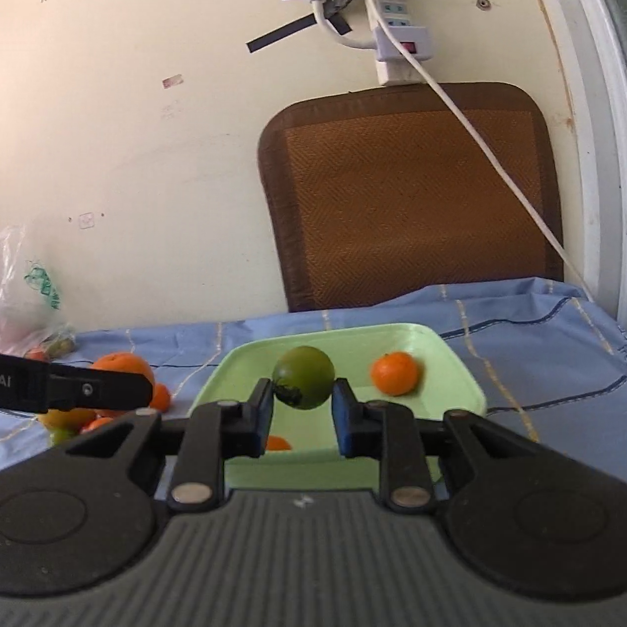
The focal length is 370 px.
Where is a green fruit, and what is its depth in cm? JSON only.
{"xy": [304, 376], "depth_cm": 13.8}
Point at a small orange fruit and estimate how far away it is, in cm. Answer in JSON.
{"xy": [396, 372], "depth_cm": 28.4}
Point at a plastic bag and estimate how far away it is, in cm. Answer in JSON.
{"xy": [6, 300], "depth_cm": 50.8}
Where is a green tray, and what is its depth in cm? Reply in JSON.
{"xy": [313, 464], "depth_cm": 17.2}
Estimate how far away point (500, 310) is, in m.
0.39
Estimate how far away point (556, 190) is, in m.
0.40
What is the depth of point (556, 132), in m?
0.38
